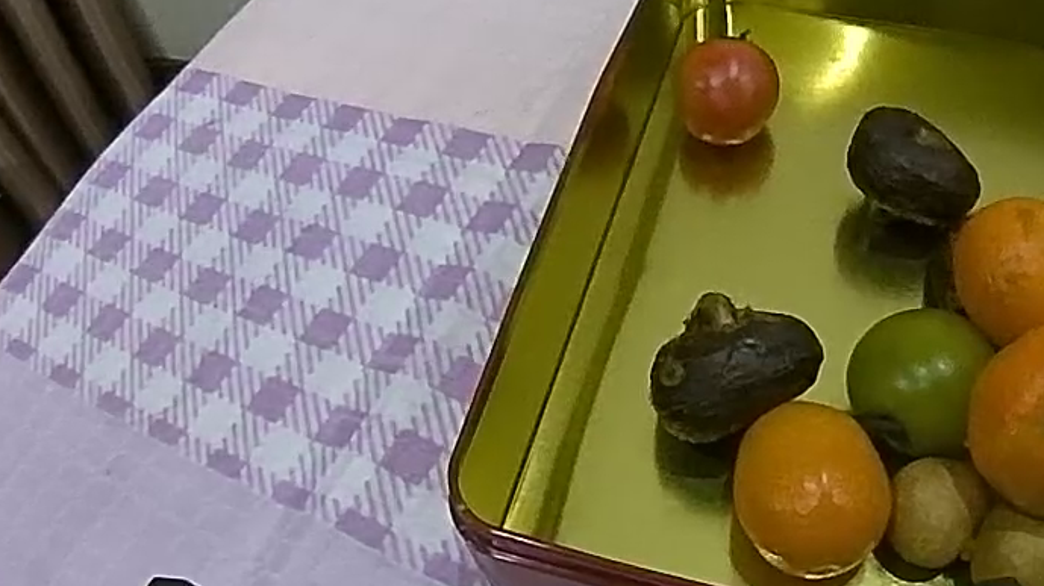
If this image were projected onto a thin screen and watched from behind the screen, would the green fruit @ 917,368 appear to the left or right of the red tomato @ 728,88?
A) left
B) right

A

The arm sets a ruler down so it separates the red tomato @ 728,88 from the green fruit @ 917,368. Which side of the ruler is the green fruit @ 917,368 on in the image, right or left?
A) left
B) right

B

